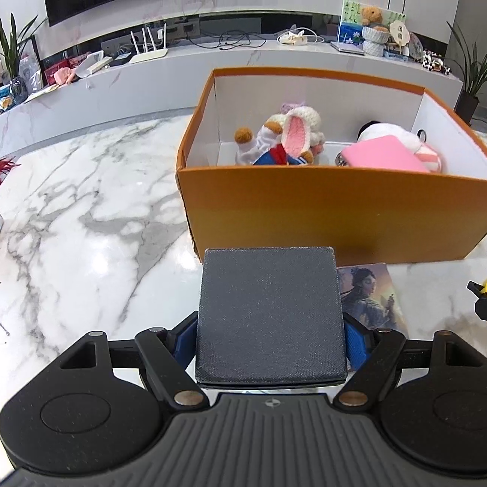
In the picture, is the black square box seen at (270, 314) further left or further right than the pink case seen at (383, 153)?
Answer:
left
Is the black square box seen at (270, 314) over 1.3 inches across?
Answer:
yes
In relation to the black square box seen at (270, 314), is the orange box seen at (345, 213) right or left in the image?
Answer:
right
Against the pink case seen at (383, 153), is the black square box seen at (270, 314) farther from or nearer to the camera? Reply farther or closer.
Answer:
closer
In screen terms, is the pink case seen at (383, 153) up or down from the black square box seen at (270, 314)?
Answer:
up
